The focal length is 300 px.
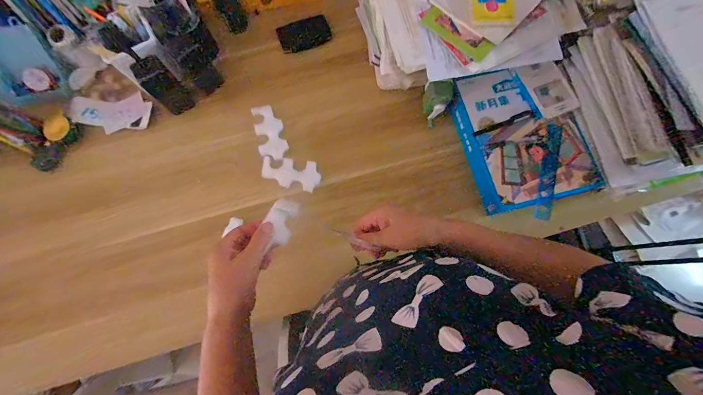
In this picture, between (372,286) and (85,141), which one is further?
(85,141)

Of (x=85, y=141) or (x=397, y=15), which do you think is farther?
(x=85, y=141)

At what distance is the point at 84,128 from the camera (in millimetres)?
689

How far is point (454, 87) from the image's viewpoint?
0.647 meters

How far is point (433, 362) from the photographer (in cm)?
23.1

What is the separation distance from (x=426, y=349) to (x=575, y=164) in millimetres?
583

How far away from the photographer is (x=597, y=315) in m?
0.227

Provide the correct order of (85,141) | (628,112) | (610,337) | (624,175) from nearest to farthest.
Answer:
1. (610,337)
2. (628,112)
3. (624,175)
4. (85,141)

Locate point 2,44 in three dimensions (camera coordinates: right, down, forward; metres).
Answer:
(-0.752, -0.330, 0.647)

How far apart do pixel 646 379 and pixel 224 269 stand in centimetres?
38.4

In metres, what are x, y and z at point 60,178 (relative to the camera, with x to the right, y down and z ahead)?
(-0.650, -0.043, 0.670)

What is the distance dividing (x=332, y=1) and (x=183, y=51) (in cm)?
36.7

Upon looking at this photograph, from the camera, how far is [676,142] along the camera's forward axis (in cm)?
50.6

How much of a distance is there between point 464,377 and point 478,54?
558 millimetres

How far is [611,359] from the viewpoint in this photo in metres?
0.197

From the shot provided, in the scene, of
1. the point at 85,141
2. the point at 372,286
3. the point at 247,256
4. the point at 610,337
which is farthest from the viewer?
the point at 85,141

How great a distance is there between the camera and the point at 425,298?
0.861 ft

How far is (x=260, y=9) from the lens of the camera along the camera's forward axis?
73.1cm

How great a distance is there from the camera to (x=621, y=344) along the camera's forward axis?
0.201 meters

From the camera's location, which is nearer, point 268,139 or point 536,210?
point 536,210

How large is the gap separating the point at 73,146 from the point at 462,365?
0.882 m

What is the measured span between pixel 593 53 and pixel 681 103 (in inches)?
7.47

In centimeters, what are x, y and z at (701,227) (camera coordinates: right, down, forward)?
(112.2, 9.7, 96.3)
